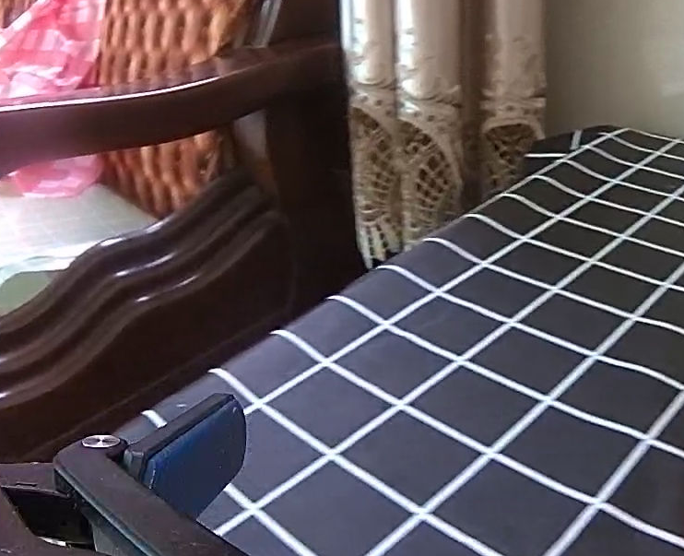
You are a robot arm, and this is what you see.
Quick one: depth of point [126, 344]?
About 61.6 centimetres
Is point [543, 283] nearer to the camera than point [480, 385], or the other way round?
Point [480, 385]
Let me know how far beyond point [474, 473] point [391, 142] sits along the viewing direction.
About 35.7 centimetres
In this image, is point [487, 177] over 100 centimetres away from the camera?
No
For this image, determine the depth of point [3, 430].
About 53.2 centimetres
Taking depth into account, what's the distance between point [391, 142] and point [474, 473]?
About 40.4 centimetres
